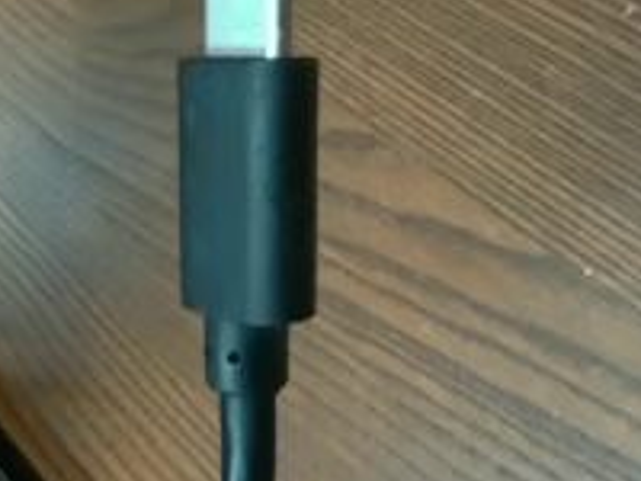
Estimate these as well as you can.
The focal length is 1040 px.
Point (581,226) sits 0.30 metres from the camera.
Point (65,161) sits 0.44 metres from the camera.
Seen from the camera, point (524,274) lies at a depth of 0.31 metres.
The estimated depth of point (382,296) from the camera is 0.34 metres.
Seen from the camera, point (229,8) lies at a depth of 0.08 metres.
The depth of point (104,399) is 0.42 metres.
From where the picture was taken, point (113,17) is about 0.42 metres away.
